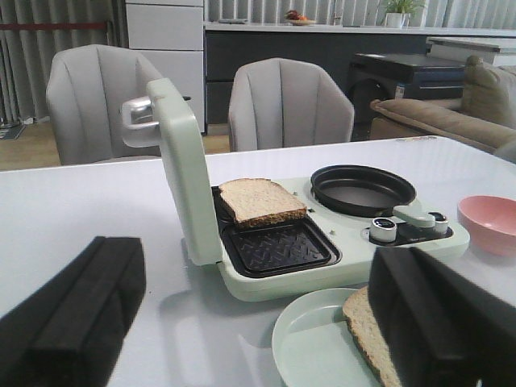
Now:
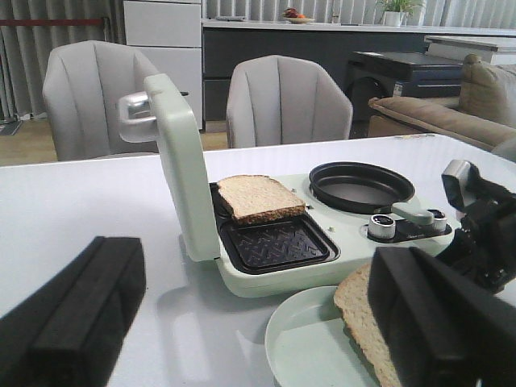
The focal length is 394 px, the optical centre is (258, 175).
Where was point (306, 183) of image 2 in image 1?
[308, 186]
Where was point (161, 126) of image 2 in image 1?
[164, 130]
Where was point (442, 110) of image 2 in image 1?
[444, 111]
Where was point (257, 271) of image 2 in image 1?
[259, 274]
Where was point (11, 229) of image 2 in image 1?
[15, 233]
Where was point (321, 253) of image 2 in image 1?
[322, 256]
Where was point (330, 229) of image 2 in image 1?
[332, 232]
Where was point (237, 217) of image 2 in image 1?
[239, 220]
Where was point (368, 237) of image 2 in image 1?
[370, 240]
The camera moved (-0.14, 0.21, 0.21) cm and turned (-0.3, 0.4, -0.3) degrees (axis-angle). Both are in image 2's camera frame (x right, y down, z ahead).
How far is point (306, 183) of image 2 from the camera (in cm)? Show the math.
Same point in image 1: (308, 186)
Lens distortion: small
Without the rotation = (308, 186) rotated by (0.3, -0.4, 0.3) degrees = (305, 184)
Parallax in x = 305 - 306 = -1 px, too small to triangulate
Depth by eye ≈ 66.6 cm
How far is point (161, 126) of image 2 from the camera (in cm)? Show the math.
Same point in image 1: (164, 130)
Lens distortion: small
Without the rotation = (164, 130) rotated by (0.3, -0.4, 0.3) degrees = (161, 127)
Parallax in y = 127 - 126 = 1 px, too small to triangulate
Depth by eye ≈ 36.0 cm
